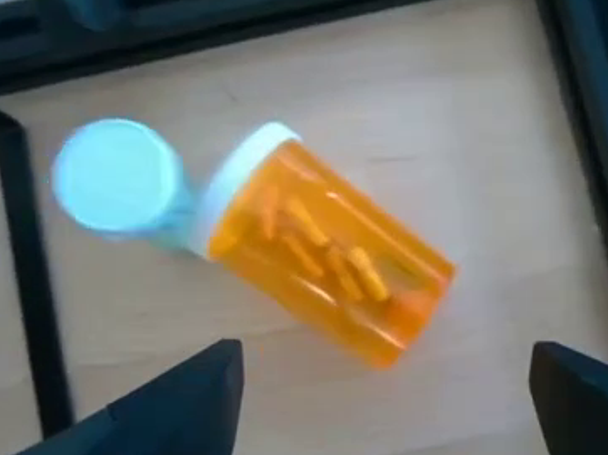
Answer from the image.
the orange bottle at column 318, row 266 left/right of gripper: left
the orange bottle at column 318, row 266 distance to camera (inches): 7
